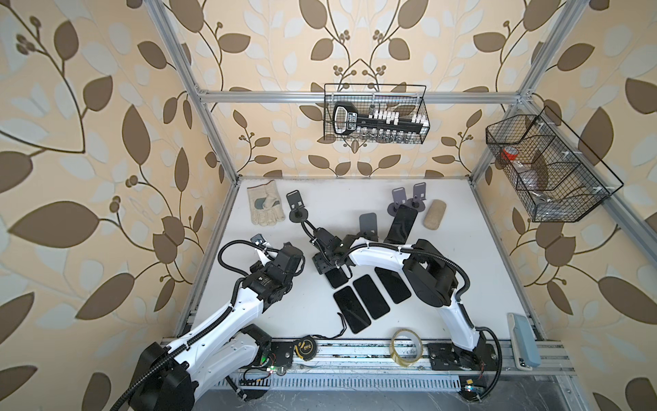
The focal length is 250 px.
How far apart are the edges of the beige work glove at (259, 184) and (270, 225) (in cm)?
24.0
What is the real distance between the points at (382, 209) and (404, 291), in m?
0.36
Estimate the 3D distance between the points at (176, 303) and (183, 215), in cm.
29.6
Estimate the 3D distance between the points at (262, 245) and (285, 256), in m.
0.10
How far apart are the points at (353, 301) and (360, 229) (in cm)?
25.2
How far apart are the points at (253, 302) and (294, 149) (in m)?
0.75
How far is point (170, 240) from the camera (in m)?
0.82
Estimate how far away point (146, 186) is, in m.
0.72
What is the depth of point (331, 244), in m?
0.75
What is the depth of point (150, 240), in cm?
73.9
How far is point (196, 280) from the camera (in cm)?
96.3
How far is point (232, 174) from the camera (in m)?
1.23
